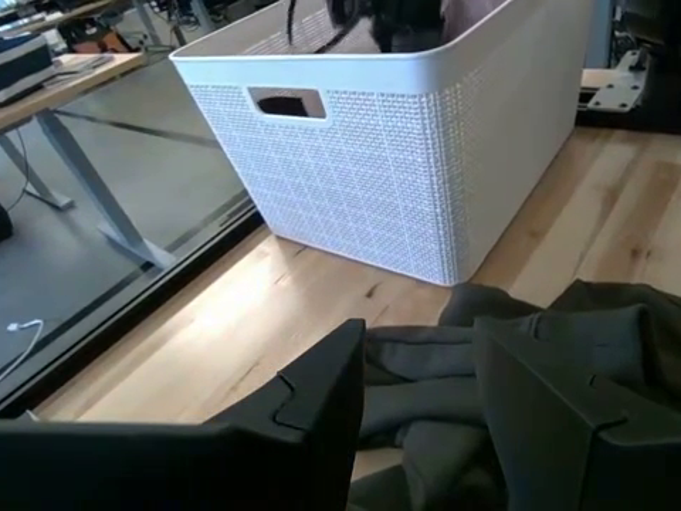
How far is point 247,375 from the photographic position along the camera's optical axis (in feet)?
1.347

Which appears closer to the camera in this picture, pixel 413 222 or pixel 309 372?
pixel 309 372

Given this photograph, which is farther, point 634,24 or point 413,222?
point 634,24

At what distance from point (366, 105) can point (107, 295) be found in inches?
90.07

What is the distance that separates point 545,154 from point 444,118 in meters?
0.256

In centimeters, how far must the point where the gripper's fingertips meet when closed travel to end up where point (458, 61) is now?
24.9

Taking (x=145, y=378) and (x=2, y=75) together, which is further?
(x=2, y=75)

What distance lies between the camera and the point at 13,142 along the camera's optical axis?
11.714 ft

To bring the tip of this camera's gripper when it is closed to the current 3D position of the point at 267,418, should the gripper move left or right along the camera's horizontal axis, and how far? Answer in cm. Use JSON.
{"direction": "left", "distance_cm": 2.8}

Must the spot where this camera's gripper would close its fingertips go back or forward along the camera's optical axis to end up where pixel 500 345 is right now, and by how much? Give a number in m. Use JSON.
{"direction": "back", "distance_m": 0.023}

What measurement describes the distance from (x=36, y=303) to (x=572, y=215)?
265.2 centimetres

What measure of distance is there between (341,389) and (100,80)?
74.01 inches

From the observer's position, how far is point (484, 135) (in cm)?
36.4

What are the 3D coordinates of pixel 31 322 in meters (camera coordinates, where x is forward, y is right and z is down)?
(2.289, -1.471, 0.324)

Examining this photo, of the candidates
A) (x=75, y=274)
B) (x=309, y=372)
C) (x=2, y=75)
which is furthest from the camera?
(x=75, y=274)

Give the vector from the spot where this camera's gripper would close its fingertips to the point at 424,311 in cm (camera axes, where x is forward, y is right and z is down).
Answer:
(30.3, 5.9, 3.1)

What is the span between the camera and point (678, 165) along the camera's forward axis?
47.4 cm

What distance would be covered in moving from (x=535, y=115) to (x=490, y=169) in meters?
0.109

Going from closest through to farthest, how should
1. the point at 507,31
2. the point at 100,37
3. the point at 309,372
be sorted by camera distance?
the point at 309,372 < the point at 507,31 < the point at 100,37

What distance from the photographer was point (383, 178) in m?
0.370

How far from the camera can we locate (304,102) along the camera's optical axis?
390 millimetres

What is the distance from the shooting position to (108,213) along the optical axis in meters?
2.257

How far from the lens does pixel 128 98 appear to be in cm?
487.0

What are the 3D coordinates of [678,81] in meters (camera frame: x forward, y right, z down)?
(0.491, 0.384, -0.197)

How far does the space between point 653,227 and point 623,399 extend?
441 millimetres

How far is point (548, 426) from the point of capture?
67mm

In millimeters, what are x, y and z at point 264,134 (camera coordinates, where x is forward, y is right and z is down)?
(429, -69, -111)
